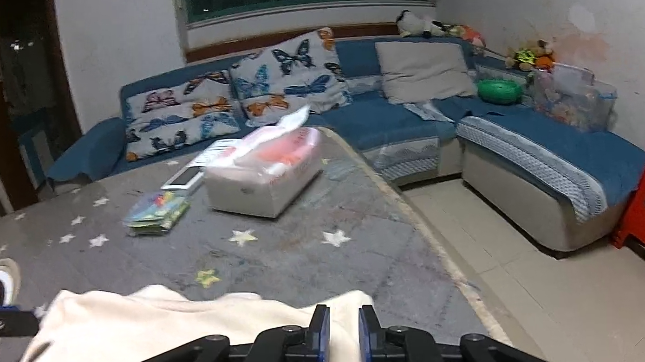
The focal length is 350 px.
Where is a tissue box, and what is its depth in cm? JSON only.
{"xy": [266, 179], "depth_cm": 32.2}
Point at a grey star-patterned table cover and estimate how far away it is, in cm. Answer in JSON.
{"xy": [348, 233], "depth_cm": 31.5}
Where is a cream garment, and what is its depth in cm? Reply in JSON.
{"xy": [93, 334], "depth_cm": 20.0}
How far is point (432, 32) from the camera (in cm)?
204.1
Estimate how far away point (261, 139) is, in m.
0.343
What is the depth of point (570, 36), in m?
1.427
